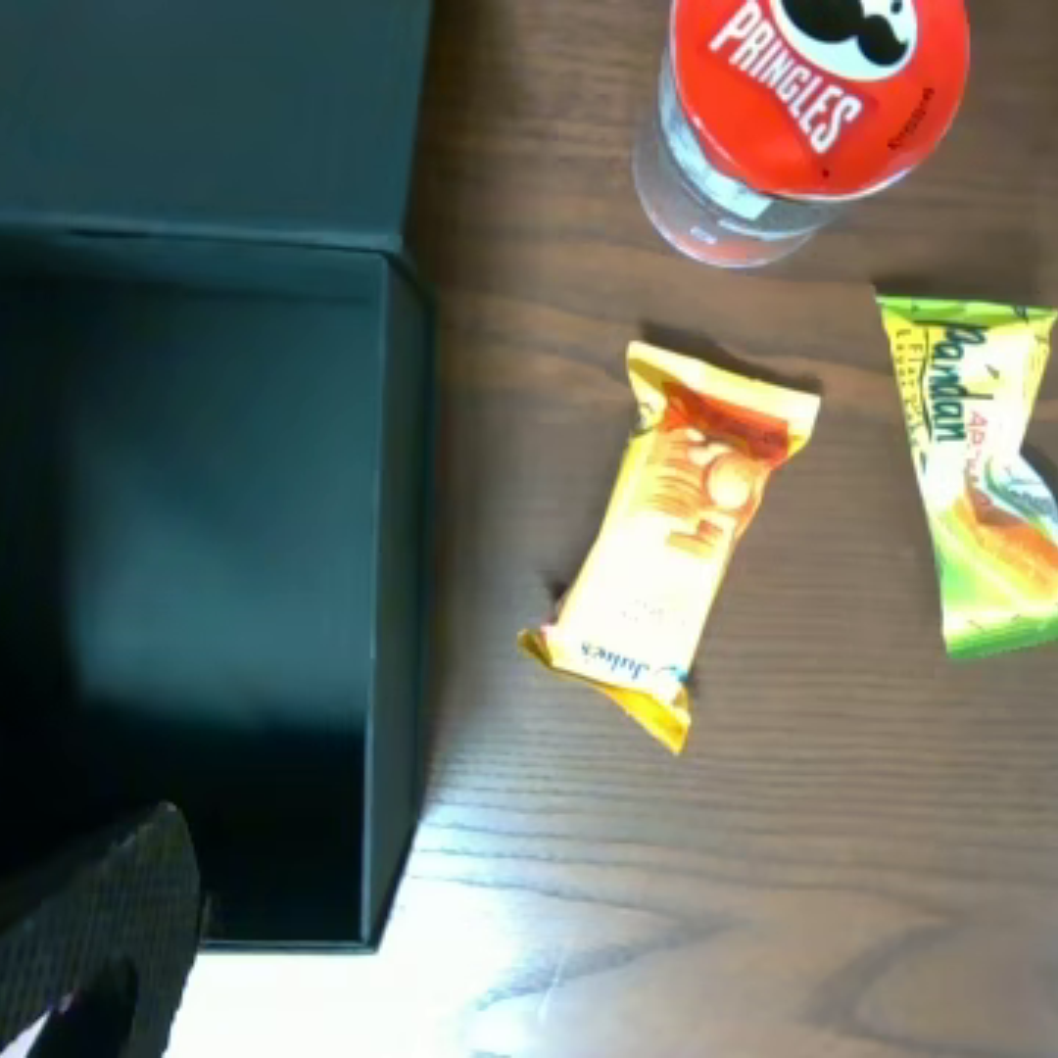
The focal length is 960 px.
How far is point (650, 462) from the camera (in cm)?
29.2
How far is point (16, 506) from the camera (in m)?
0.301
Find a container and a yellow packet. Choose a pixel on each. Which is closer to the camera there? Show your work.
Container: at (812, 86), depth ≈ 21.7 cm
Yellow packet: at (721, 430), depth ≈ 30.0 cm
Compare the depths: 21.7 < 30.0
Answer: container
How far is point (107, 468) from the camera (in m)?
0.303
